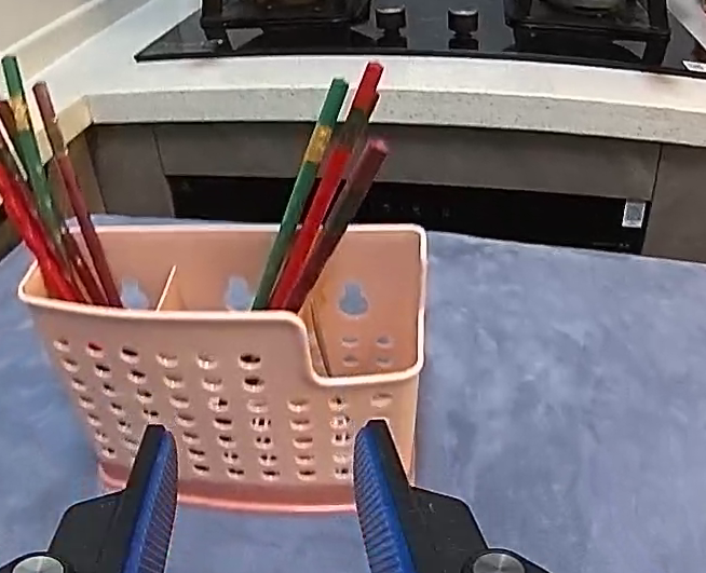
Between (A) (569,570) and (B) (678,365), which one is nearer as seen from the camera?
(A) (569,570)

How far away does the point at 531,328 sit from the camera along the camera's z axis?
18.51 inches

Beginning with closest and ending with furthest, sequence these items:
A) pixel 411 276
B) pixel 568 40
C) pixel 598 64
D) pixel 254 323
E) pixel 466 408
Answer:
pixel 254 323, pixel 411 276, pixel 466 408, pixel 598 64, pixel 568 40

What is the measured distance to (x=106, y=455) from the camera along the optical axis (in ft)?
1.156

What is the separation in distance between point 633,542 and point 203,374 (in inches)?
9.79

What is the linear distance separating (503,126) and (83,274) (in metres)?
0.493

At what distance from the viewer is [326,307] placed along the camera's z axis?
0.341 metres

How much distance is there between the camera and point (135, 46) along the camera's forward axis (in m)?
0.882

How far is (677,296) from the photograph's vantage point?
49.0cm

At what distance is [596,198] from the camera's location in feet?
2.397

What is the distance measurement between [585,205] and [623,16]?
0.311m

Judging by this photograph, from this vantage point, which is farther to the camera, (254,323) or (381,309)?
(381,309)

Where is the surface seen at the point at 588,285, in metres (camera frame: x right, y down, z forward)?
(0.187, -0.001, 0.506)

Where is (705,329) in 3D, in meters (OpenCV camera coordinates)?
(0.269, 0.033, 0.457)

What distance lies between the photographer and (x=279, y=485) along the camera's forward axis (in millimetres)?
346

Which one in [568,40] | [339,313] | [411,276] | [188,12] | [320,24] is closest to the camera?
[411,276]

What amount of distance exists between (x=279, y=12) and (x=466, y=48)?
293mm

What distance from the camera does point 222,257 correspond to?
328 millimetres

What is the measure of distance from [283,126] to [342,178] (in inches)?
18.65

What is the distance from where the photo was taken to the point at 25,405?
41.8cm

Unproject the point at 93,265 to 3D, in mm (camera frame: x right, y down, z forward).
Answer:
(-134, -11, 329)

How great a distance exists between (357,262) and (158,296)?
0.352 ft
